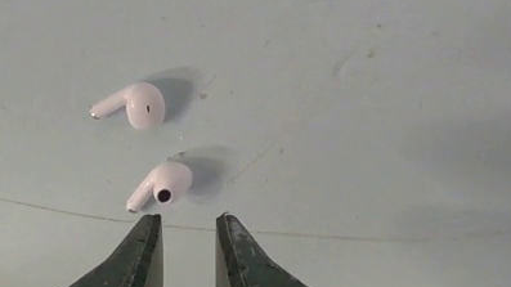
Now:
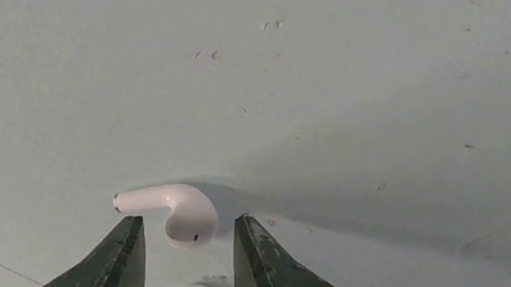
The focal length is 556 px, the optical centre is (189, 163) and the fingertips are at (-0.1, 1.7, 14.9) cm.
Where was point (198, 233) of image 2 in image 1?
[150, 108]
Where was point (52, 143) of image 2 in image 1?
[42, 85]
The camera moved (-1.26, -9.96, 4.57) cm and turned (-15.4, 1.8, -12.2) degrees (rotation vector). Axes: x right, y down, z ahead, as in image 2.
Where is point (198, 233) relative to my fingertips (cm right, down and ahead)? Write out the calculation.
Match in image 1: (150, 108)
Lens distortion: small
Without the rotation = (150, 108) rotated by (15.4, -1.8, 12.2) degrees = (159, -60)
Shift in y = -60 − 233 = -293 px
Pixels from centre = -60 − 163 = -223 px
Depth = (focal length × move down − pixels from centre × move ahead) ÷ shift = (556 × (-9.96) − (-223) × 4.57) ÷ (-293) = (-5537.76 − (-1019.11)) ÷ (-293) = -4518.65 ÷ (-293) = 15.4 cm
Right of the camera = (x − centre x) × depth ÷ focal length = (198 − 189) × 15.4 ÷ 556 = 0.2 cm
Down from the camera = (y − centre y) × depth ÷ focal length = (233 − 163) × 15.4 ÷ 556 = 1.9 cm
From the fingertips = (right, down, depth) − fingertips = (0.2, 1.9, 15.4) − (-0.1, 1.7, 14.9) = (0.3, 0.2, 0.5) cm
Would the fingertips close on that exact spot? yes
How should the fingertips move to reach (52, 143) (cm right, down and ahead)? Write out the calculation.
Match in image 1: (42, 85)
Lens distortion: small
Without the rotation = (42, 85) rotated by (15.4, -1.8, 12.2) degrees = (48, -113)
Shift in y = -113 − 143 = -256 px
Pixels from centre = -113 − 163 = -276 px
Depth = (focal length × move down − pixels from centre × move ahead) ÷ shift = (556 × (-9.96) − (-276) × 4.57) ÷ (-256) = (-5537.76 − (-1261.32)) ÷ (-256) = -4276.44 ÷ (-256) = 16.7 cm
Right of the camera = (x − centre x) × depth ÷ focal length = (52 − 189) × 16.7 ÷ 556 = -4.1 cm
Down from the camera = (y − centre y) × depth ÷ focal length = (143 − 163) × 16.7 ÷ 556 = -0.6 cm
From the fingertips = (right, down, depth) − fingertips = (-4.1, -0.6, 16.7) − (-0.1, 1.7, 14.9) = (-4.0, -2.3, 1.8) cm
Would the fingertips close on that exact spot? no
